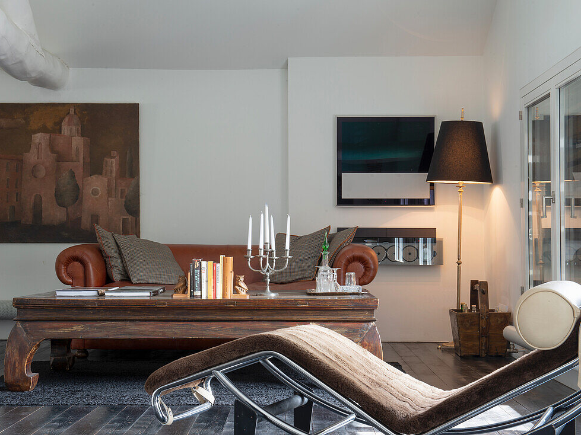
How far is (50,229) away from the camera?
507 centimetres

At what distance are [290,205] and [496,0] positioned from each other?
236 cm

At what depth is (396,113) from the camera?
4.98m

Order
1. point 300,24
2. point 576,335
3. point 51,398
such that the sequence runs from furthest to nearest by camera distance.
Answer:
1. point 300,24
2. point 51,398
3. point 576,335

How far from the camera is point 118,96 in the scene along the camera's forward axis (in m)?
5.16

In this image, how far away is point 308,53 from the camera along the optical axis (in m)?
5.00

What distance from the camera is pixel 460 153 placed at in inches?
175

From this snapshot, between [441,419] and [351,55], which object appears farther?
[351,55]

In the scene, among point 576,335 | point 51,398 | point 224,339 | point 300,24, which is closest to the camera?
point 576,335

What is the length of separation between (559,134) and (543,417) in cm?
258

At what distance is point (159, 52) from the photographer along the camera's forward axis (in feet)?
16.5

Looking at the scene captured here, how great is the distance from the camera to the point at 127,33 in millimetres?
4850

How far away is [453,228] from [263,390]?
258 centimetres

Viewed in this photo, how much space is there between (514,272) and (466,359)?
74cm

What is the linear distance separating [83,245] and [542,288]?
330cm

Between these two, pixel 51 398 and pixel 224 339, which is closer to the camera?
pixel 51 398

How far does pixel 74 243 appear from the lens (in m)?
5.08

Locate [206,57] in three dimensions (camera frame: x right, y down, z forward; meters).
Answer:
(-0.75, -1.43, 5.08)

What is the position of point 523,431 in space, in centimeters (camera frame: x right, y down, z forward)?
(100, 92, 247)

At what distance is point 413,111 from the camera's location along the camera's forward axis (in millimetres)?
4984

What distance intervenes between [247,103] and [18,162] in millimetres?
2115

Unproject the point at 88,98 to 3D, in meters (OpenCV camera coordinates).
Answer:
(-1.83, -1.08, 5.13)

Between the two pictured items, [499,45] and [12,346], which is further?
[499,45]
